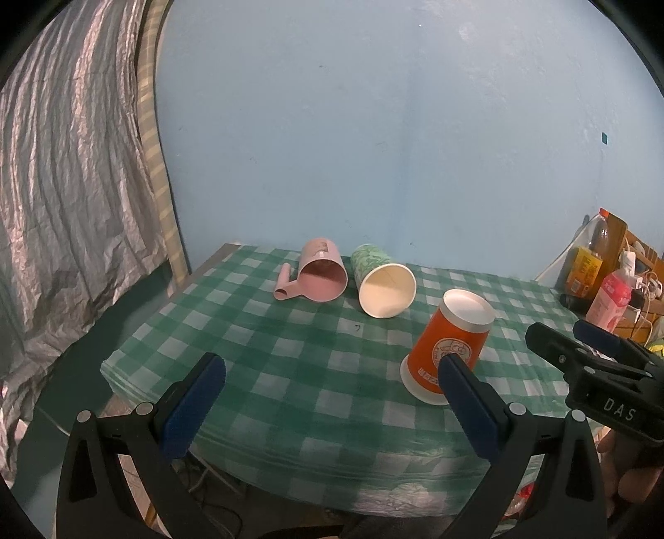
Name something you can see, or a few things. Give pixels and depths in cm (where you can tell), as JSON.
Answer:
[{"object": "green-patterned paper cup", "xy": [382, 280], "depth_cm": 39.4}, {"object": "smooth pink plastic mug", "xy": [317, 275], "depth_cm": 41.2}, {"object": "crinkled silver foil curtain", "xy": [62, 199]}]

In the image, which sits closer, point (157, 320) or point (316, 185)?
point (157, 320)

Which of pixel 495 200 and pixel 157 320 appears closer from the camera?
pixel 157 320

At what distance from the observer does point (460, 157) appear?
1.359ft

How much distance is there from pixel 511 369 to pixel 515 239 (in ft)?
1.128

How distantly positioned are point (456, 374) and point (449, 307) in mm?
147

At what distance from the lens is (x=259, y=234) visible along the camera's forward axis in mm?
544

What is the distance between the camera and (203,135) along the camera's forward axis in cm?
43.7

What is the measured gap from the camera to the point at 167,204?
45.5 cm

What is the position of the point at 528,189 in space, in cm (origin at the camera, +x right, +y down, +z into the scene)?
(44.4, -20.3, 41.6)

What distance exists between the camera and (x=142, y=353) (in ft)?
0.830

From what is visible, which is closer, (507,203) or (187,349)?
(187,349)

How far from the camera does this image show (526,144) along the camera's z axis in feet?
1.195

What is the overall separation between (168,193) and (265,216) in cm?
23.2

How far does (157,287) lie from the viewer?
0.537 meters

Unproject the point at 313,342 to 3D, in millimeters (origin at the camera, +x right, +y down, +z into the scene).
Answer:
(-21, 79, 319)

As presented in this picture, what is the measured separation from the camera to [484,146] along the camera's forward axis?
0.392 m

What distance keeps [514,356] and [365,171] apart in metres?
0.420
